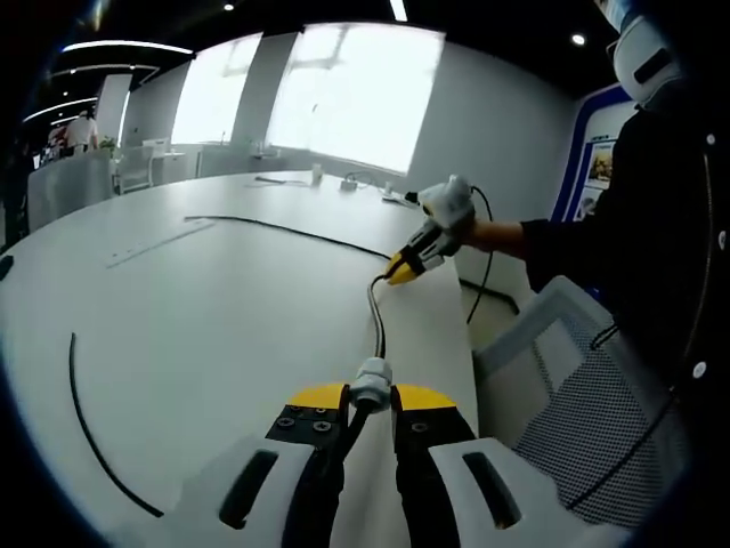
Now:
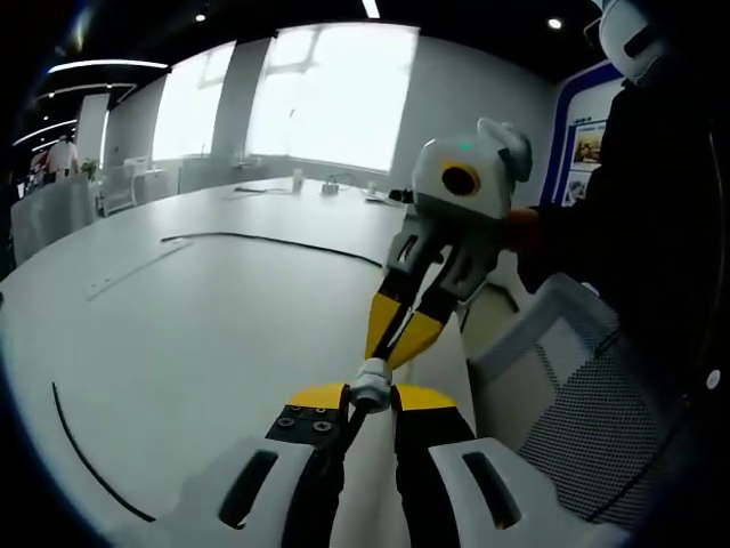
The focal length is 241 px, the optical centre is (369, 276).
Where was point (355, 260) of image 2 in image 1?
[369, 255]
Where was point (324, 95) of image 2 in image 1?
[347, 93]
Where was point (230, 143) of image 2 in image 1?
[251, 133]
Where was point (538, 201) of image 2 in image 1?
[550, 214]
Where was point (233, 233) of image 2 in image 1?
[250, 220]
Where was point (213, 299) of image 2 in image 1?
[231, 277]
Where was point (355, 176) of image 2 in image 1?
[373, 175]
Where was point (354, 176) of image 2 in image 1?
[372, 175]
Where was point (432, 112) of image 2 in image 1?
[453, 118]
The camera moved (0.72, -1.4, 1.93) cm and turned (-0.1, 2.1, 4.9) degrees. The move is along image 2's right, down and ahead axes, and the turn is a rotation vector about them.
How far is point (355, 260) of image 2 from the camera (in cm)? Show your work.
Match in image 1: (369, 255)
Lens distortion: small
Without the rotation = (369, 255) rotated by (0.1, -2.1, -4.9) degrees = (358, 255)
Shift in y = 255 - 260 = -5 px, too small to triangulate
Depth ≈ 52.9 cm
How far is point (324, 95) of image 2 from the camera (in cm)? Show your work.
Match in image 1: (347, 93)
Lens distortion: too large to triangulate
Depth ≈ 208.7 cm
